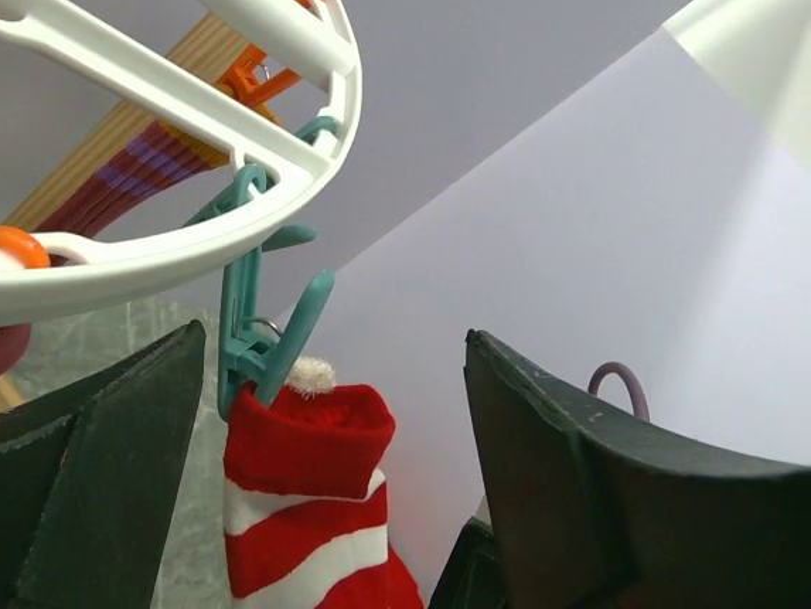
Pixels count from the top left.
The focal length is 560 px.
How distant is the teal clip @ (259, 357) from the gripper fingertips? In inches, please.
0.9
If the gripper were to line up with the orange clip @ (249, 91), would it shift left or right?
left
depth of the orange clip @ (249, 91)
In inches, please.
10.3
